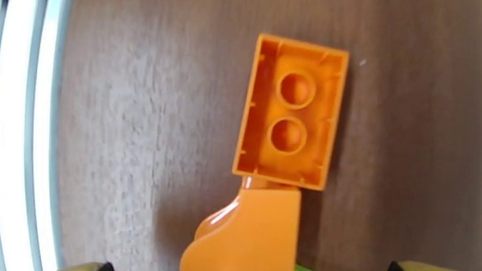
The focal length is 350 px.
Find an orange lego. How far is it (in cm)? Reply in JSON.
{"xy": [287, 131], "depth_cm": 11.9}
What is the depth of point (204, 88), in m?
0.14
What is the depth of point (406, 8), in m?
0.14
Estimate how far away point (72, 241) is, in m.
0.14
